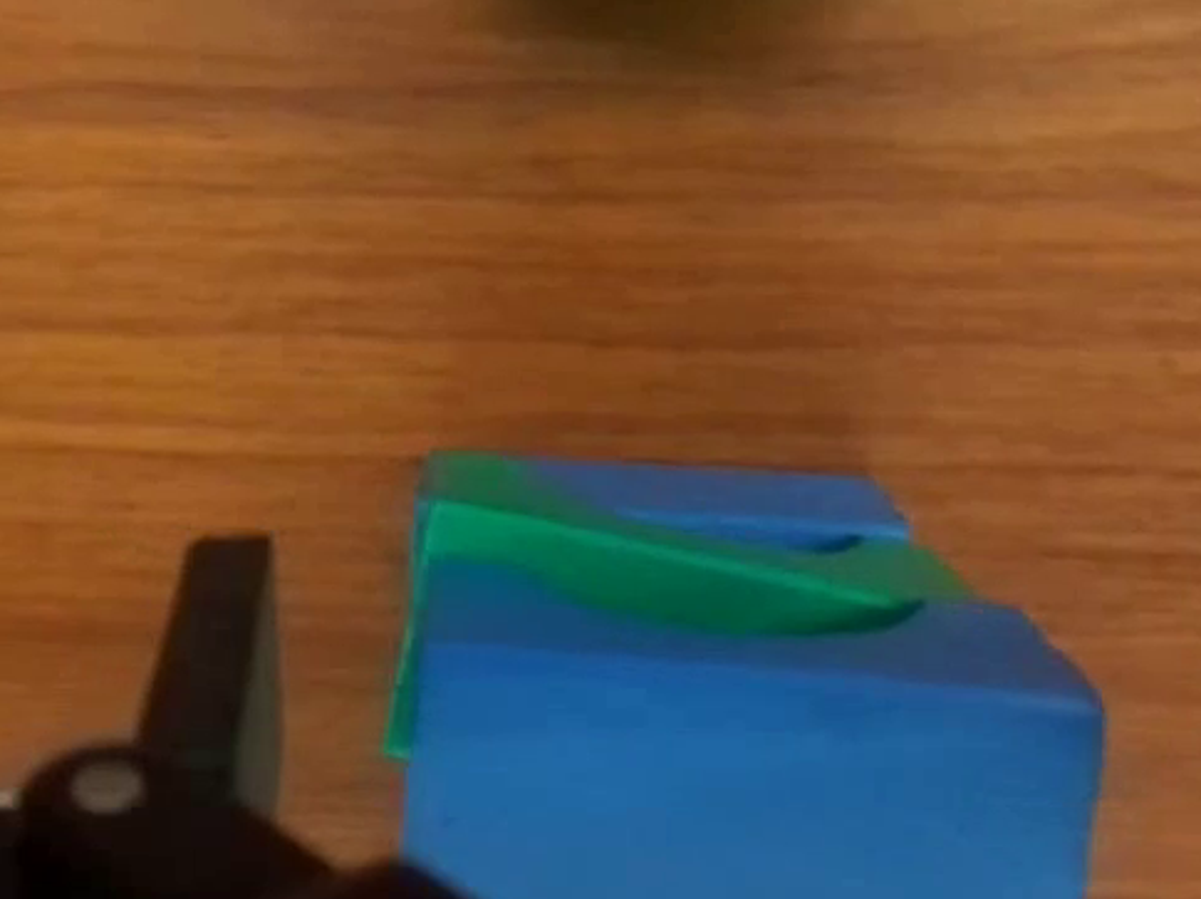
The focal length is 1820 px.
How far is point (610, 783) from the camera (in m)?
0.153
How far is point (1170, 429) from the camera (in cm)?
23.8
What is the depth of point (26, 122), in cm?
23.9
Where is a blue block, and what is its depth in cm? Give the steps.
Location: (758, 808)
Endpoints: (413, 755), (1089, 808)
Span in the image = sqrt((1089 - 413)^2 + (808 - 755)^2) = 678 px
Real span ≈ 5.7 cm
Depth = focal length * real span / span in the image = 1820 * 5.7 / 678 = 15.3 cm
